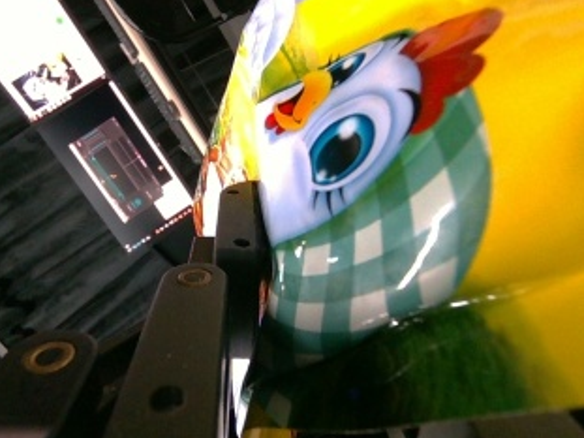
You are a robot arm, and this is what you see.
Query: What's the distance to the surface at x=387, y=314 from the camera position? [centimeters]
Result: About 6.7 centimeters.
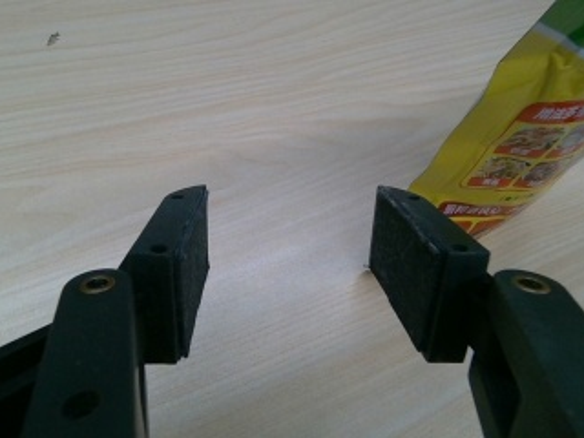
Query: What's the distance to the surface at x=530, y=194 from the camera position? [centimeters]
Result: About 14.1 centimeters.
